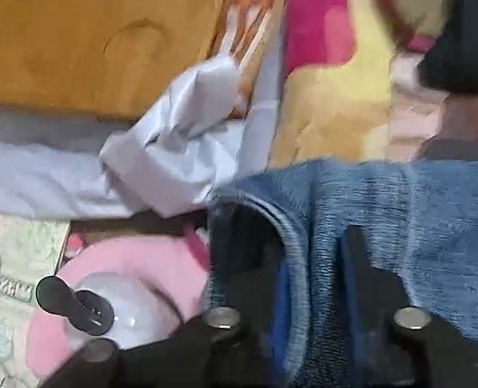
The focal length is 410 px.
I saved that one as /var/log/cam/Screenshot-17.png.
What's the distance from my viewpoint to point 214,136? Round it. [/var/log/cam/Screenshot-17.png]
The camera is 35 cm from point 214,136.
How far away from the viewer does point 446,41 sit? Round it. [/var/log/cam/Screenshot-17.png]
Close to 28 cm.
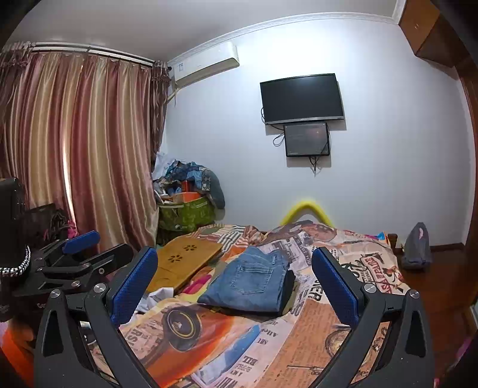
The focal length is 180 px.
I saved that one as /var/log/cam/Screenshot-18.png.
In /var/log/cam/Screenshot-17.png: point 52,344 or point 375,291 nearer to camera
Point 375,291 is nearer.
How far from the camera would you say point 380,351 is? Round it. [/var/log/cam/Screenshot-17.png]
Depth: 7 cm.
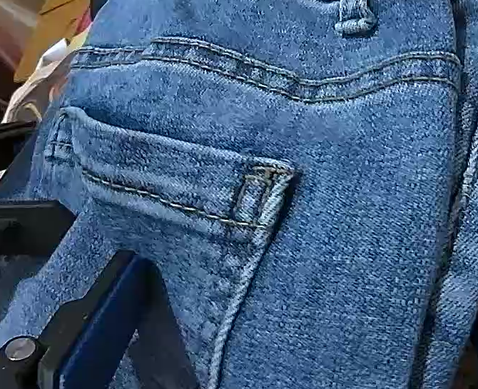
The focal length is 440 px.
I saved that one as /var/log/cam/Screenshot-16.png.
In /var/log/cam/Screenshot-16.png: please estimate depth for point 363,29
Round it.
11 cm from the camera.
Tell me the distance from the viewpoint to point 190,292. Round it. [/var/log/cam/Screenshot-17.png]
Around 32 cm.
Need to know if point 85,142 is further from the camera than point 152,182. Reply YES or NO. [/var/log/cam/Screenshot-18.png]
NO
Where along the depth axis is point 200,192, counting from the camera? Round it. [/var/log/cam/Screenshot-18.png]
The camera is 188 cm from point 200,192.
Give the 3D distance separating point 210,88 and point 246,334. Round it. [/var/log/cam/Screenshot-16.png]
About 7 cm, straight-line.
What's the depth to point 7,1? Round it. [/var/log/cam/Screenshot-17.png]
Around 42 cm.
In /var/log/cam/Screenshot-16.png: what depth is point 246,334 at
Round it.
It's 10 cm away.
